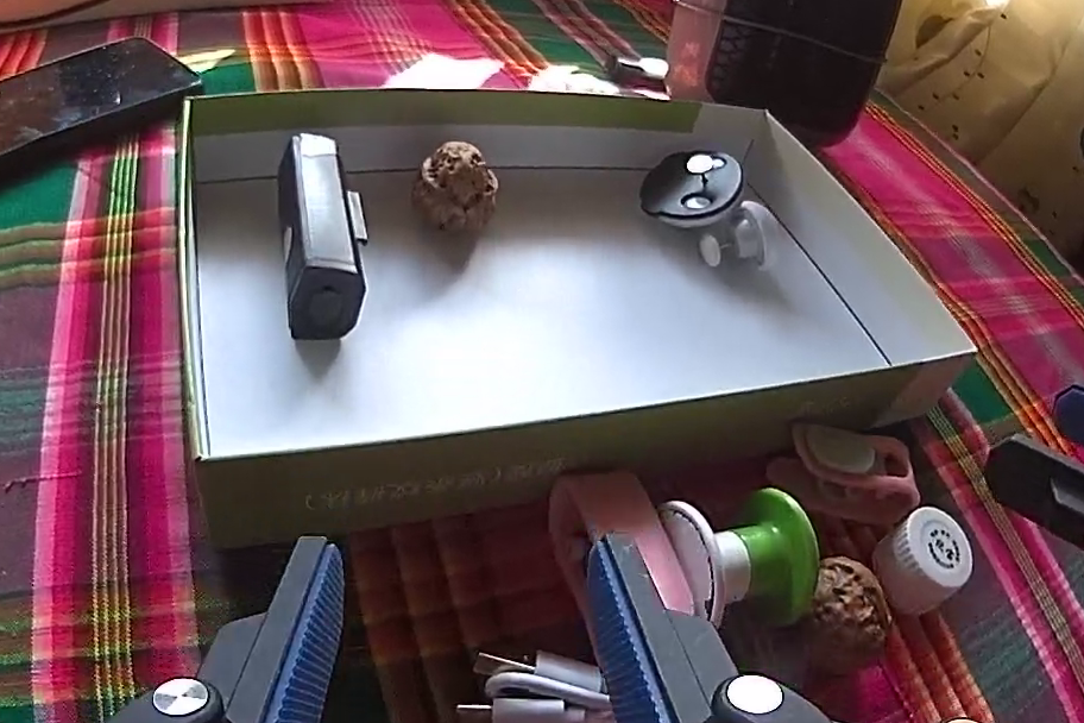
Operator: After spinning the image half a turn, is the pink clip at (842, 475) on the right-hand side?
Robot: No.
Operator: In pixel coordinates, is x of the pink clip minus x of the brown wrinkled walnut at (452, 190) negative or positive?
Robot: Positive.
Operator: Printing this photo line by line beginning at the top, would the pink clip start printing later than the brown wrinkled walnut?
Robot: Yes.
